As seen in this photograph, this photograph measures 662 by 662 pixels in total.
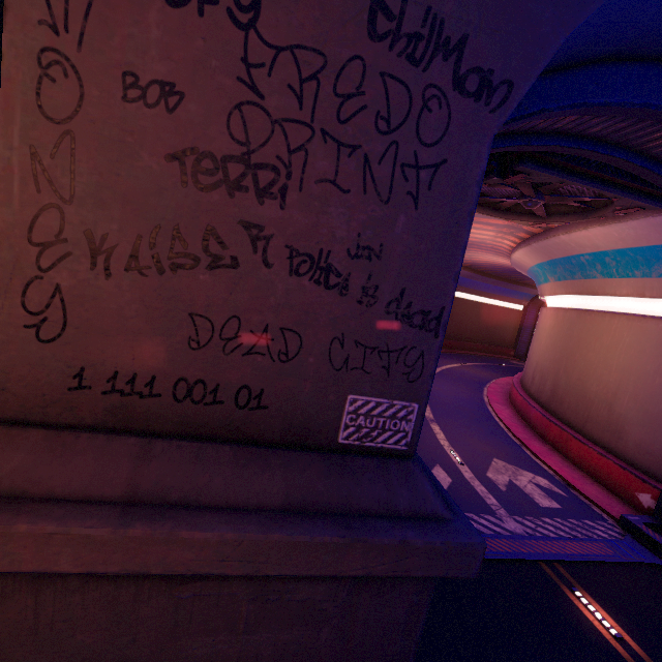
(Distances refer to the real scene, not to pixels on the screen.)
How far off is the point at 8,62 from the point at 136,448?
3.60 m

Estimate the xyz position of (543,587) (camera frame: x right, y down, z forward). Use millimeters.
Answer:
(5489, 6610, 8547)

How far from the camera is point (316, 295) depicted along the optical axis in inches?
141

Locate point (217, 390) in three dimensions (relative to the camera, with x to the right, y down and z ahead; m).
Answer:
(-1.23, 0.64, 3.58)

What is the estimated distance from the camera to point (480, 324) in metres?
51.0

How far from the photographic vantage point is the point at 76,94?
114 inches

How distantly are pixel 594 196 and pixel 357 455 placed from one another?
14.4 metres

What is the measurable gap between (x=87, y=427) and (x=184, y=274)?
191cm

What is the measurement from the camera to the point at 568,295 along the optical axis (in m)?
21.1

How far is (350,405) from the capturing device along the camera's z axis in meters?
3.88

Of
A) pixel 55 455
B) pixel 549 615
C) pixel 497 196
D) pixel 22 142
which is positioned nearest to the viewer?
pixel 22 142

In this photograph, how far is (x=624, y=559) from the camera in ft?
33.2

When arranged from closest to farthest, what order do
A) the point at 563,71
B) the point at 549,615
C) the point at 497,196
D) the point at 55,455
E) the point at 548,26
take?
1. the point at 55,455
2. the point at 548,26
3. the point at 563,71
4. the point at 549,615
5. the point at 497,196

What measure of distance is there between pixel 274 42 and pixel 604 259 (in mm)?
18731

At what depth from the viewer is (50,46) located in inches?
111

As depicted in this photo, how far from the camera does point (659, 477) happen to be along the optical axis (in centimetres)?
1298

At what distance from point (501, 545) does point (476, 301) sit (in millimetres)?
44594

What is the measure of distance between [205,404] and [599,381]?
64.0ft

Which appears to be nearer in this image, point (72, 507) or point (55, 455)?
point (72, 507)

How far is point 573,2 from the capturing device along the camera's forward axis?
3.47 m

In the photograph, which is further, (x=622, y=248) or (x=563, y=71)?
(x=622, y=248)

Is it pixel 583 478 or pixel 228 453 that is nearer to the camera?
pixel 228 453

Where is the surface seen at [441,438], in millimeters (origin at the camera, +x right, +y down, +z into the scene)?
(5543, 5387, 16656)
